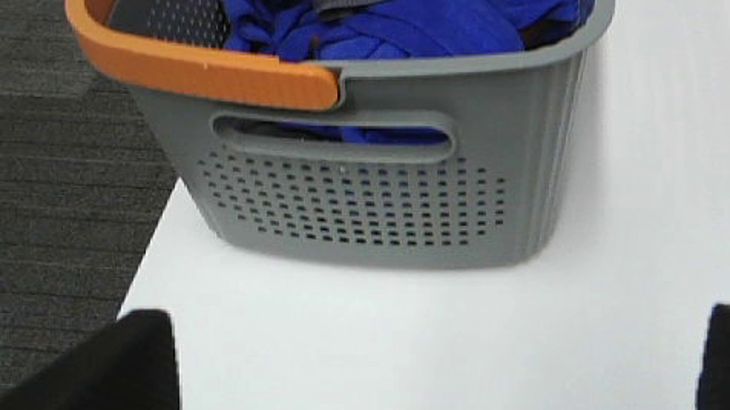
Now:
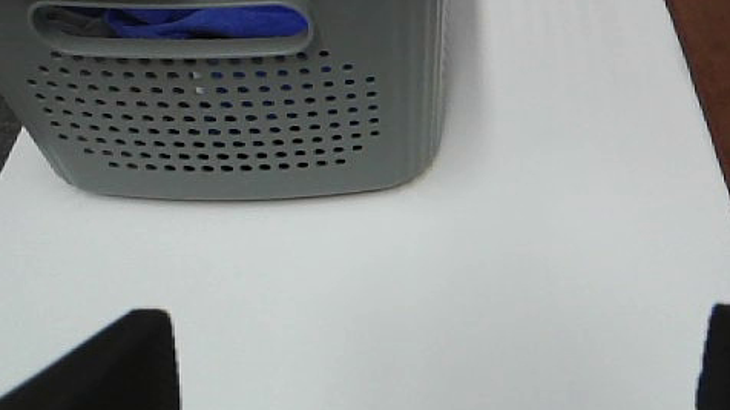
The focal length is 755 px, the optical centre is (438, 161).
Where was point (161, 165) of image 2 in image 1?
[304, 233]
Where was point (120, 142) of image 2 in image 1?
[270, 213]
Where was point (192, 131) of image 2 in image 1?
[335, 211]
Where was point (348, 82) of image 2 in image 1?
[480, 182]
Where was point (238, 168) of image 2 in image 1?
[371, 241]
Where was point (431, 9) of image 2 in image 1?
[564, 124]
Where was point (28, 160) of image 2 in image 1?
[184, 209]
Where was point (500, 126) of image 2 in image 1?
[616, 209]
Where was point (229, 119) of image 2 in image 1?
[368, 204]
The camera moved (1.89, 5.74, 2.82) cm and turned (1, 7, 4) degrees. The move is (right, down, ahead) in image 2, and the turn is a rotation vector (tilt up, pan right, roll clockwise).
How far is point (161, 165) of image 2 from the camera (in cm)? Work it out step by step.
Match in image 1: (304, 233)
Lens distortion: small
With the camera's turn undone = (304, 233) rotated by (-1, -7, -4) degrees = (212, 261)
Disparity in y = 261 − 165 = 96 px
Pixels from centre = 261 − 161 = 100 px
Depth = (focal length × move down − pixels from centre × move ahead) ÷ disparity = (755 × 5.74 − 100 × 2.82) ÷ 96 = (4333.7 − 282) ÷ 96 = 4051.7 ÷ 96 = 42.2 cm
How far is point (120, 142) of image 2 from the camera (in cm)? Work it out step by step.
Match in image 1: (270, 213)
Lens distortion: small
With the camera's turn undone = (270, 213) rotated by (-1, -7, -4) degrees = (174, 244)
Disparity in y = 244 − 142 = 102 px
Pixels from centre = 244 − 161 = 83 px
Depth = (focal length × move down − pixels from centre × move ahead) ÷ disparity = (755 × 5.74 − 83 × 2.82) ÷ 102 = (4333.7 − 234.06) ÷ 102 = 4099.64 ÷ 102 = 40.2 cm
